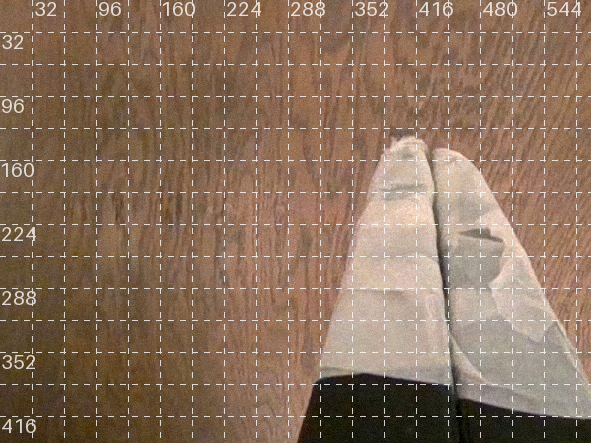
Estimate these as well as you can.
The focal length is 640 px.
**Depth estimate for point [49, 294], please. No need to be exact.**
Approx. 580 mm.

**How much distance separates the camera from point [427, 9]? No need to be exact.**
Approx. 530 mm.

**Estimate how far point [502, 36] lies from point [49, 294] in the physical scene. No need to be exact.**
Approx. 448 mm.

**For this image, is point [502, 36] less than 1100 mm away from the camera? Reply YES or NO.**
YES.

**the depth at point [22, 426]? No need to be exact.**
Approx. 592 mm.

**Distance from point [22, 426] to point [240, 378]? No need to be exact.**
Approx. 195 mm.

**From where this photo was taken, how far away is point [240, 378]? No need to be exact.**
Approx. 573 mm.

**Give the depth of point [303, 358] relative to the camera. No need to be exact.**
Approx. 566 mm.

